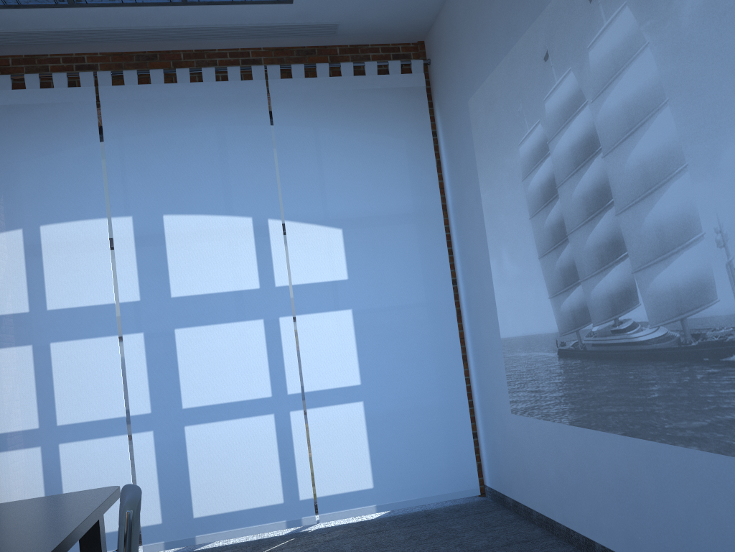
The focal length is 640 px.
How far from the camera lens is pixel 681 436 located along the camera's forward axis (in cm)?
281

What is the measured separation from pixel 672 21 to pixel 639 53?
226mm

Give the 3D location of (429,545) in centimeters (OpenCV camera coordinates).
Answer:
(42, 163, 426)

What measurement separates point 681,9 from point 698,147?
1.82ft

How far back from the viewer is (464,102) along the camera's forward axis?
4885 mm

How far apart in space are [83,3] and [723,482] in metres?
4.87

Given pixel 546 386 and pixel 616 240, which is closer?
pixel 616 240

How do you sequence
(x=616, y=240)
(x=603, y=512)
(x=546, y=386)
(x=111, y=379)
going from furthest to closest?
(x=111, y=379) > (x=546, y=386) > (x=603, y=512) > (x=616, y=240)

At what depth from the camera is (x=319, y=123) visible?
5.34 m

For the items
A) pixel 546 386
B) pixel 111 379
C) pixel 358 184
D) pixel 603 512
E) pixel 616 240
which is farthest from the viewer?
pixel 358 184

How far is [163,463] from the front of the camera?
16.0ft

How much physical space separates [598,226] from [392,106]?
8.97 feet

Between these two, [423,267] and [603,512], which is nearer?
[603,512]

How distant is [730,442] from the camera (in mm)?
2522

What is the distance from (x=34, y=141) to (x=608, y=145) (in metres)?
4.19

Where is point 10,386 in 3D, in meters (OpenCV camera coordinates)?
(-2.65, 0.63, 4.72)

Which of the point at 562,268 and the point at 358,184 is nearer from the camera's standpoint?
the point at 562,268

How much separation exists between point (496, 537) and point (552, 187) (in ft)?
7.56

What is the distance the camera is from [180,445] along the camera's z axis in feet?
16.1

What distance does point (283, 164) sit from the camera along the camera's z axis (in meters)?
5.25

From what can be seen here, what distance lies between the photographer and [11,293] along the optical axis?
15.7 ft

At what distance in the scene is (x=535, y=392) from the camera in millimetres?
4208

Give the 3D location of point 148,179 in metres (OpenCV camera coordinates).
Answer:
(-1.74, -0.97, 5.04)
